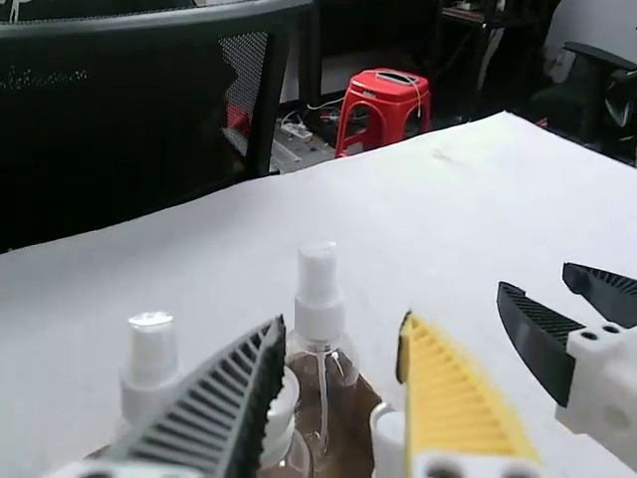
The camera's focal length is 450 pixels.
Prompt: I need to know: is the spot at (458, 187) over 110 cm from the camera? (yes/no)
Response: no

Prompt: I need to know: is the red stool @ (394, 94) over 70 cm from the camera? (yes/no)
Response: yes

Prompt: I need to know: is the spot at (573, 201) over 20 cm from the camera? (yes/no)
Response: yes

